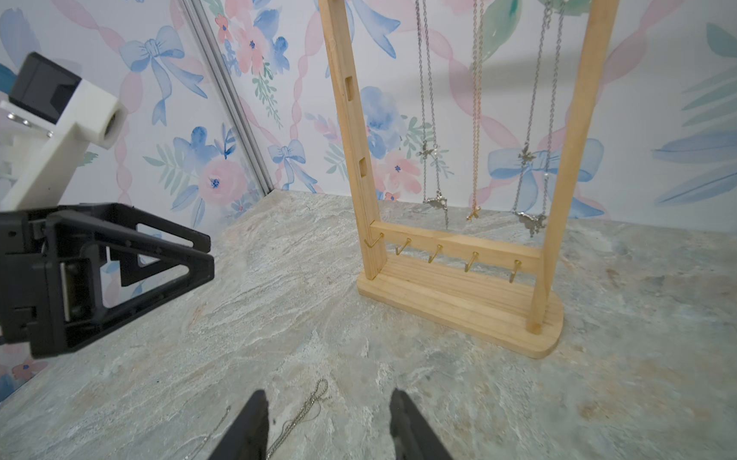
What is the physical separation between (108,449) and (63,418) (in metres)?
0.124

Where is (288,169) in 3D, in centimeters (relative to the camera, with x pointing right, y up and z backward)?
(-23.2, 15.9, -80.2)

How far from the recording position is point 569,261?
16.60 inches

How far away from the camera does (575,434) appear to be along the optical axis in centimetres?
26.9

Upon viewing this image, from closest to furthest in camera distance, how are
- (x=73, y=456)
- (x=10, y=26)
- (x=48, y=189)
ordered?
(x=48, y=189), (x=73, y=456), (x=10, y=26)

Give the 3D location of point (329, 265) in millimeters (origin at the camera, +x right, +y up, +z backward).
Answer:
(-75, -60, -514)

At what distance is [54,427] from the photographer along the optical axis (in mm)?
345

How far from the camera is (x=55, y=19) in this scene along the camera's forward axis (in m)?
0.454

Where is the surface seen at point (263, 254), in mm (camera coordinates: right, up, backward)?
(-223, -49, -583)

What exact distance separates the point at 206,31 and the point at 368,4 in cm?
43.6

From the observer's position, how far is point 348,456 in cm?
27.6

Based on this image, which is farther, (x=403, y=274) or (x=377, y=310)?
(x=403, y=274)

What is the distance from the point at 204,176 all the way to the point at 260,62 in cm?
30.5

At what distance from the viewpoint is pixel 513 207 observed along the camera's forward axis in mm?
549

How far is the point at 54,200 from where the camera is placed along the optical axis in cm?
16.3

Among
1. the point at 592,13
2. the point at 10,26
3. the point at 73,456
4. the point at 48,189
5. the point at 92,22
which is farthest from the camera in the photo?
the point at 92,22

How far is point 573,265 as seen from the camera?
415mm

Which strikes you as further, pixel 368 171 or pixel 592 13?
pixel 368 171

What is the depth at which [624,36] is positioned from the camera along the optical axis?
1.254ft

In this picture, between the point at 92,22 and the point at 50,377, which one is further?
the point at 92,22

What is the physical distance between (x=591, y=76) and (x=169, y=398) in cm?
53.8

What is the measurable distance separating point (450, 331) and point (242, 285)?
0.370 meters

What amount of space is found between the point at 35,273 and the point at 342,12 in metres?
0.312
